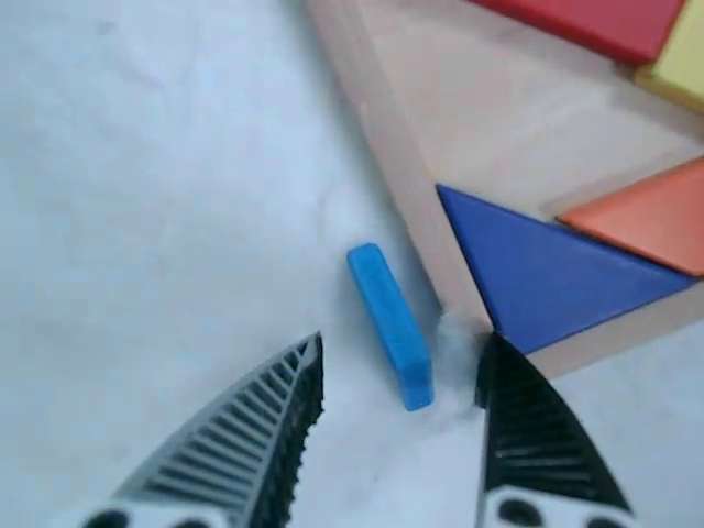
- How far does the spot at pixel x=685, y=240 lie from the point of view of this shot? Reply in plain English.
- It's about 4.6in away.
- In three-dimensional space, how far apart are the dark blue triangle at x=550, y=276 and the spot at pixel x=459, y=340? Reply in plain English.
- Around 1.1in, point to point.
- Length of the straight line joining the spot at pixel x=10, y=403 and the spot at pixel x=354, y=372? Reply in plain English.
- Straight line: 3.8in.
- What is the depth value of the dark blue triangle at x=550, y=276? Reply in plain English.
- Roughly 4.7in from the viewpoint.
